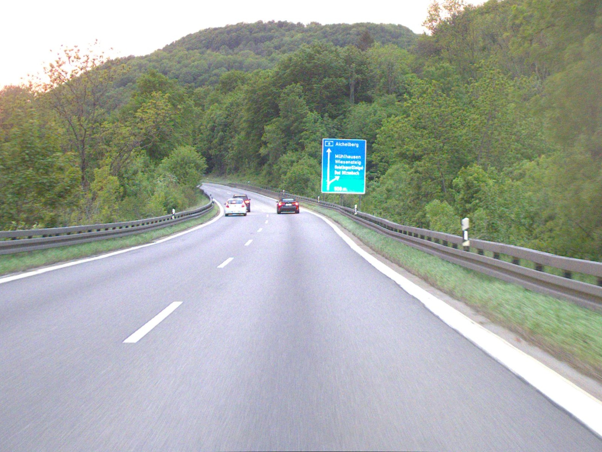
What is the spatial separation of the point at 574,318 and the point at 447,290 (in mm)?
9106

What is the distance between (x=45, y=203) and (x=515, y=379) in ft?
122

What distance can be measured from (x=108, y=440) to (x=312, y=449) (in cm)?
133

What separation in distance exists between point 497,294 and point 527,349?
5.02 m

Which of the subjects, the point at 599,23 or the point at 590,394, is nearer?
the point at 590,394

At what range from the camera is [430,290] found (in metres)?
22.8

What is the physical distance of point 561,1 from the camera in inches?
1754

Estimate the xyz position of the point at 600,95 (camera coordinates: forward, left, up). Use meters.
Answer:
(35.68, -8.32, 3.58)

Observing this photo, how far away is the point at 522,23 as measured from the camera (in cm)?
4453

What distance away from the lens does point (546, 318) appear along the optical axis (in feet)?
48.1

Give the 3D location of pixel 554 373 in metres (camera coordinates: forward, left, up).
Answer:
(11.75, -2.31, -1.34)

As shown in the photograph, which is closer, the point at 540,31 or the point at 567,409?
the point at 567,409

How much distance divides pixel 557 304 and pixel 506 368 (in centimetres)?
342

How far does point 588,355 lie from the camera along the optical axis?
12.4 meters

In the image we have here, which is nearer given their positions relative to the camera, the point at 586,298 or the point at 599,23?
the point at 586,298

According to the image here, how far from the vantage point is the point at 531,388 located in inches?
426

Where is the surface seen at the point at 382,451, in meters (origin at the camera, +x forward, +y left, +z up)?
(7.99, -0.50, -1.39)

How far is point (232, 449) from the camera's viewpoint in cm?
808

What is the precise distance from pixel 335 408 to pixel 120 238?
37.1 meters

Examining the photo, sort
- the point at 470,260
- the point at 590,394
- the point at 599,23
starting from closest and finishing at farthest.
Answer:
the point at 590,394 → the point at 470,260 → the point at 599,23

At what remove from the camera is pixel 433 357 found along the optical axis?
12.9 metres

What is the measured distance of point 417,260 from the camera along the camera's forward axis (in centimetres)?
3201

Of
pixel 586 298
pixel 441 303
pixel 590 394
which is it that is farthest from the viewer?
pixel 441 303
